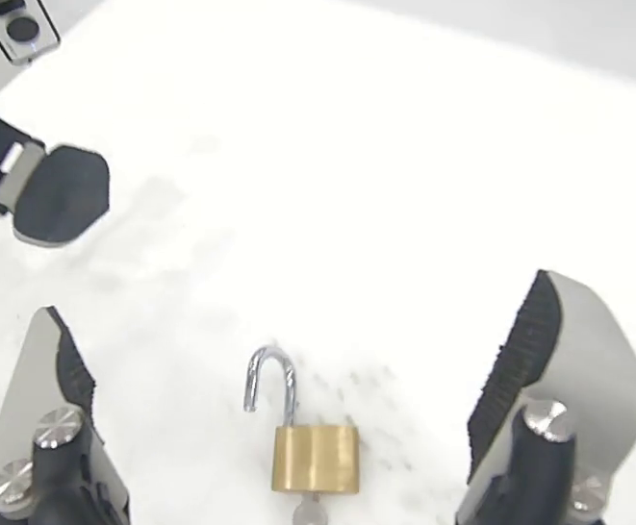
Input: how far between the point at (305, 173) and the point at (289, 185)
[centimetres] Just the number.
Output: 1.5
Input: how far between the point at (453, 324) and the point at (384, 344)
[centimetres] Just the number.
Output: 3.9
Input: how far between the point at (340, 11) and the point at (191, 57)
[centimetres] Just the number.
Output: 15.9
Input: please estimate depth for the point at (453, 324)
[centimetres] Just the number.
Output: 26.3
Input: Quick one: depth of the point at (289, 185), in centimetres? Just the number.
Output: 35.1
Input: Please tell me the depth of the point at (188, 70) as seen from the camera. [centimetres] Just the number.
Output: 47.0
Input: Give me the range from the camera to the point at (384, 344). [centimetres] Just the number.
Output: 26.6
